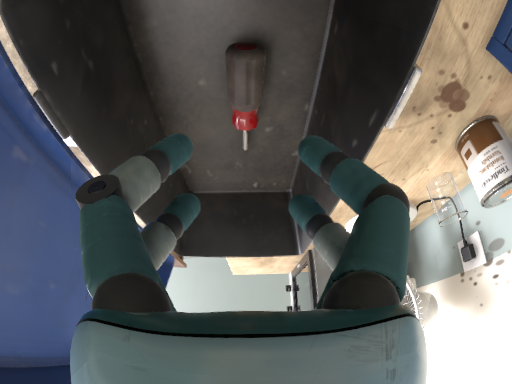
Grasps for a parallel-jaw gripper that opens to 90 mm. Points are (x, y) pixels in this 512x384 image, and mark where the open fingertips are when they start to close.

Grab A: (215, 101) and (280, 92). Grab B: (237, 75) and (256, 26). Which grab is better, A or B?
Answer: A

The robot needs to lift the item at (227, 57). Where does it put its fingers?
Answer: [[217, 83], [272, 82]]

